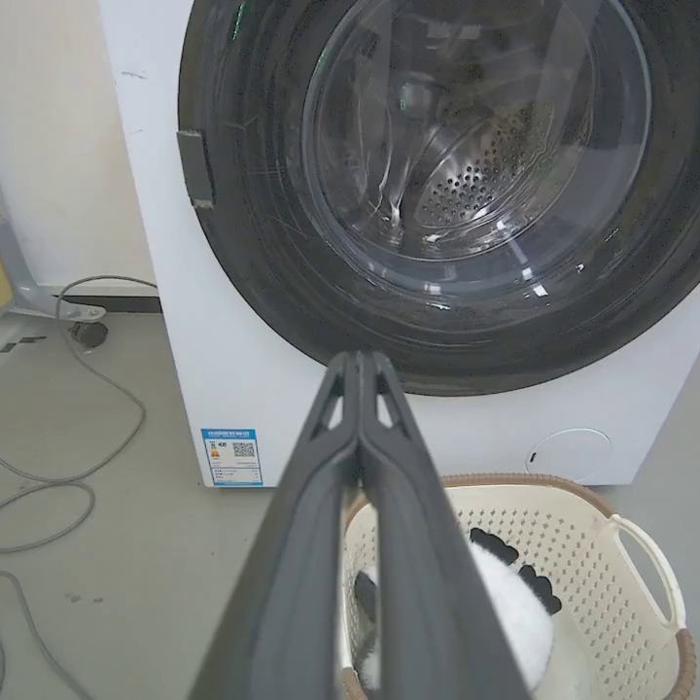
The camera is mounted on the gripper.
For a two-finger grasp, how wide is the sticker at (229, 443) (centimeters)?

7cm

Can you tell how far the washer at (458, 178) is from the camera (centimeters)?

49cm

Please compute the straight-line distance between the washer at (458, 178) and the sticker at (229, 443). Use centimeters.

43cm

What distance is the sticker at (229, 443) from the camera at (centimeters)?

62cm

